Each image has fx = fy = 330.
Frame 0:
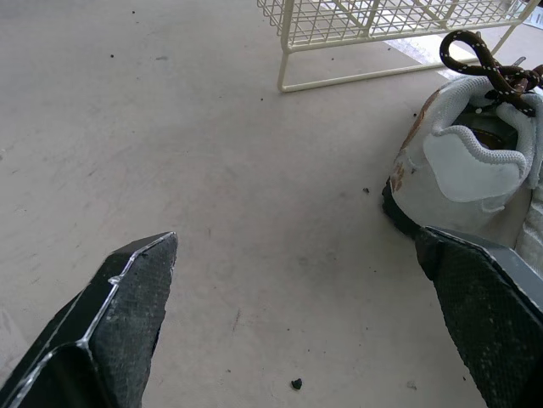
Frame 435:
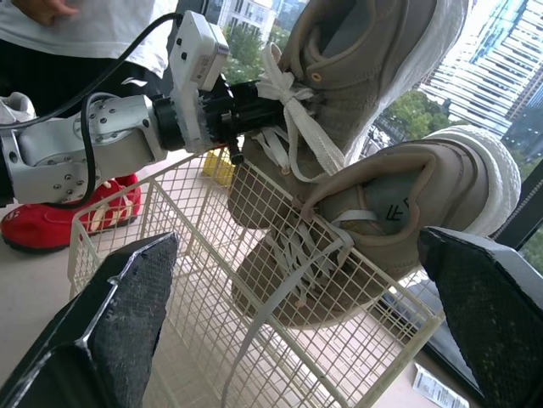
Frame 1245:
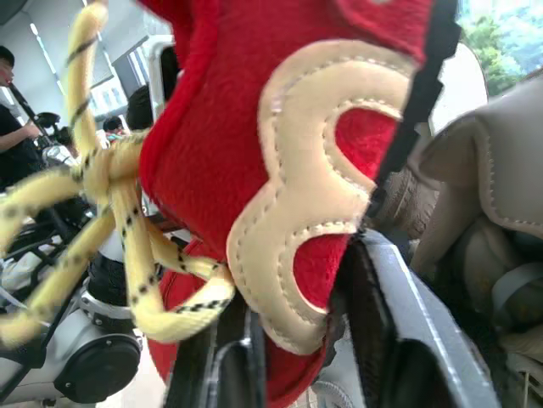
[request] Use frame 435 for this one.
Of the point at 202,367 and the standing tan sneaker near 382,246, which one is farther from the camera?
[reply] the point at 202,367
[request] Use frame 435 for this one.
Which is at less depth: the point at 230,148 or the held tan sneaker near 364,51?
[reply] the held tan sneaker near 364,51
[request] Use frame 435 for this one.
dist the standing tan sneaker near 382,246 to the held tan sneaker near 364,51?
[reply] roughly 13 centimetres
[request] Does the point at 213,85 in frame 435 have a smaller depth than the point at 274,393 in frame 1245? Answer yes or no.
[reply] no
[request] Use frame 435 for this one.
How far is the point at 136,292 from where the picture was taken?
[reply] roughly 7 centimetres
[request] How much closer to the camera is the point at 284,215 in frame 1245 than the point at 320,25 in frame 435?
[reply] 17 centimetres
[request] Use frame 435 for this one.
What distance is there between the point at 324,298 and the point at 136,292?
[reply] roughly 21 centimetres
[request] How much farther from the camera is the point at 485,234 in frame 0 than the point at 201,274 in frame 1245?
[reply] 10 centimetres
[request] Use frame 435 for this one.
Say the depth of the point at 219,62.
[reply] roughly 25 centimetres
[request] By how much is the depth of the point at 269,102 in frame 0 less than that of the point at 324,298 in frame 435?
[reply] 4 centimetres
